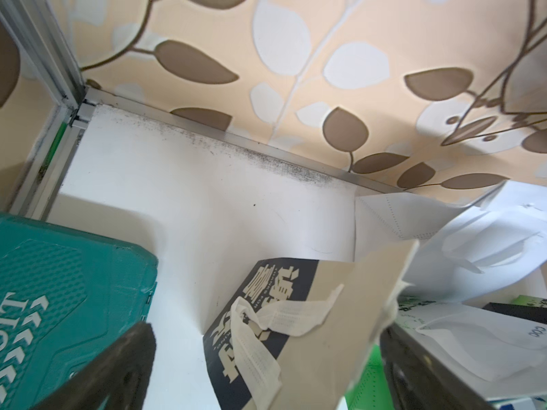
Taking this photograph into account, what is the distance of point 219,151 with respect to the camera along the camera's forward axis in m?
0.385

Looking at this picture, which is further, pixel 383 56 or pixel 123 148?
pixel 123 148

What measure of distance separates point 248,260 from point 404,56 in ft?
1.050

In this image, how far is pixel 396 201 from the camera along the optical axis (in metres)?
0.367

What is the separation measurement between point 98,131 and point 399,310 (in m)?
0.531

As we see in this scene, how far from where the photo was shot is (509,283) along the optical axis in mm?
372

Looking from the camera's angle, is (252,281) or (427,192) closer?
(252,281)

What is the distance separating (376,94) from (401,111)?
0.056m

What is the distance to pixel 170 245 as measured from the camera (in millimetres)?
316

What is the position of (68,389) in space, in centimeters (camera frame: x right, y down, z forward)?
(-5.7, 4.8, 6.1)

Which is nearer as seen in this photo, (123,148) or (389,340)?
(389,340)

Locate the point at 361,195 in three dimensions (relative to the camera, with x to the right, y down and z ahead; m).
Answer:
(0.181, -0.017, 0.479)

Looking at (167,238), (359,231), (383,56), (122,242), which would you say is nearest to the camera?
(122,242)

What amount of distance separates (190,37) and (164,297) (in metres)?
0.306

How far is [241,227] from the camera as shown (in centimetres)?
36.2

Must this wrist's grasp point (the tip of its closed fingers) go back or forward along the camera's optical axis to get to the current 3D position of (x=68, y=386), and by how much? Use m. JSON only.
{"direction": "back", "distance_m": 0.032}

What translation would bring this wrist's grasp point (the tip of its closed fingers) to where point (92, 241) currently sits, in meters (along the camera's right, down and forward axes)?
(-0.190, -0.014, 0.143)

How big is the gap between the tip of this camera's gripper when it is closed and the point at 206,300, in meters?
0.247

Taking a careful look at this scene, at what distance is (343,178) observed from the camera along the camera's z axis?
1.621 feet

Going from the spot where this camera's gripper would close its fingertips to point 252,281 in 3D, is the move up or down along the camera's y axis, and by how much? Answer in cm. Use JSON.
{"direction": "down", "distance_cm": 4.0}

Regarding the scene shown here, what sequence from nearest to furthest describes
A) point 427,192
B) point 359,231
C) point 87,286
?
point 87,286, point 359,231, point 427,192

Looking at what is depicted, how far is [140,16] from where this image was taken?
0.254 m

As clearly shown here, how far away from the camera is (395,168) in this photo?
0.483 metres

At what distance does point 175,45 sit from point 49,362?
1.114ft

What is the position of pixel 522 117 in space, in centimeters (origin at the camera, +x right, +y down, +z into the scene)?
(36.0, -11.8, 34.3)

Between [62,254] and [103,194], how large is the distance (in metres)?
0.098

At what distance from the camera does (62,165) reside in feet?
0.992
